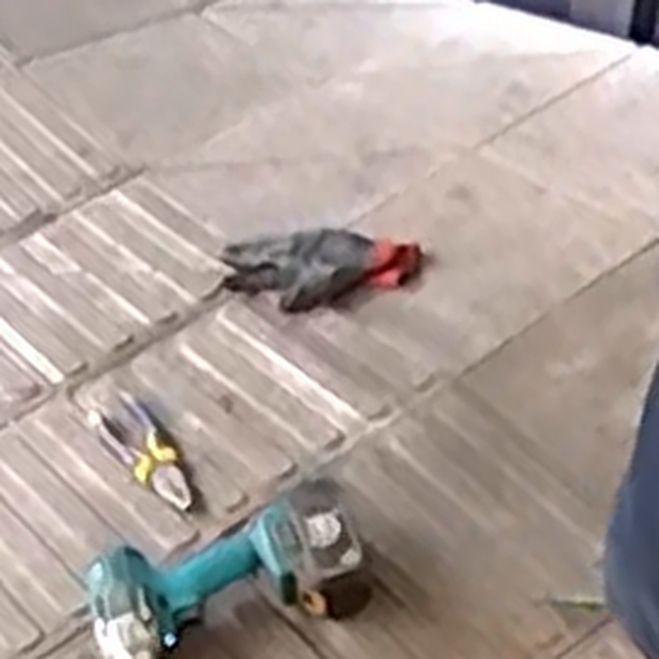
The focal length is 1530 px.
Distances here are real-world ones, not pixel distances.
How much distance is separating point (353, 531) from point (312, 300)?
1.255 feet

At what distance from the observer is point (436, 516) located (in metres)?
1.410

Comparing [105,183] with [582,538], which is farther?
[105,183]

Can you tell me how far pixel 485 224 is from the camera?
1.742 metres

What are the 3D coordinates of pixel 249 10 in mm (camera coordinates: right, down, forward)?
(-117, -457, 2249)

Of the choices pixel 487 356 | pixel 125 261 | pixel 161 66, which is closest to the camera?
pixel 487 356

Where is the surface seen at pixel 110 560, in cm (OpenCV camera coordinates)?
(-19.1, 20.1, 131.5)

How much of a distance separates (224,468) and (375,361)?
203mm

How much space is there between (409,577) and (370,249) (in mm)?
454

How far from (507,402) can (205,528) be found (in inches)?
12.43

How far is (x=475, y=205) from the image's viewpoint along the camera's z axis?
177.7 cm

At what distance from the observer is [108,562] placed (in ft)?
4.298

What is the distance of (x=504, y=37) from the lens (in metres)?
2.057

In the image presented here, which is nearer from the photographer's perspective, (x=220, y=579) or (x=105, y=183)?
(x=220, y=579)

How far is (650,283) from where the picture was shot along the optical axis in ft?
5.206

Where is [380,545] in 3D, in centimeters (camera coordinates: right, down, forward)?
(4.7, 19.7, 138.6)

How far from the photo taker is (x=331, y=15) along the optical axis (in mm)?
2204

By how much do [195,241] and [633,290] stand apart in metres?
0.521

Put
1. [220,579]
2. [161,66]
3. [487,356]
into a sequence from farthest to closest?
[161,66], [487,356], [220,579]

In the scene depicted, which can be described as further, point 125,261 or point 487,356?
point 125,261

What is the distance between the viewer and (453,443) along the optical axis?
1461 millimetres

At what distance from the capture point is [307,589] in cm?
130.5

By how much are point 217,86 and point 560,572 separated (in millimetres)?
958
